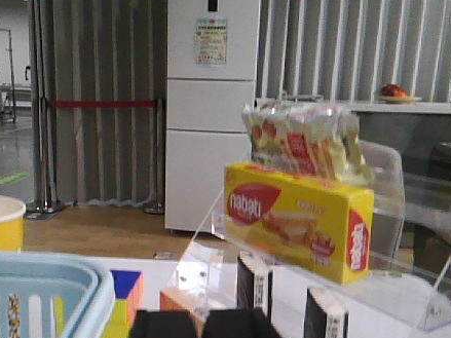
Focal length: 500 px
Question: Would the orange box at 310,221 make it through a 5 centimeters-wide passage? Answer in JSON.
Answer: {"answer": false}

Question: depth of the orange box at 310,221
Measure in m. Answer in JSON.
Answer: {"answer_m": 0.521}

